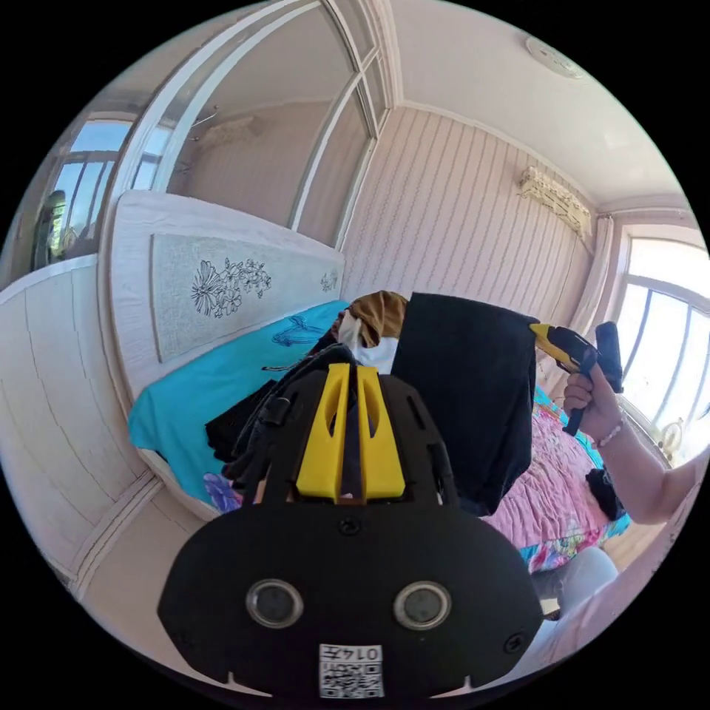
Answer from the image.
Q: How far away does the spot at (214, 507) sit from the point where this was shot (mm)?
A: ~366 millimeters
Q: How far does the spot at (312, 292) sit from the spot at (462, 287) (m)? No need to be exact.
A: ~1.71 meters
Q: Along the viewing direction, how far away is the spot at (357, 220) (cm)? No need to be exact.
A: ~208 centimeters
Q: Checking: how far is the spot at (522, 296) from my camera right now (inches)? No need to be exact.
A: ~80 inches
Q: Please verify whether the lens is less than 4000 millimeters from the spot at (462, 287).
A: Yes
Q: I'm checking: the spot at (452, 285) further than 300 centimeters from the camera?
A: No
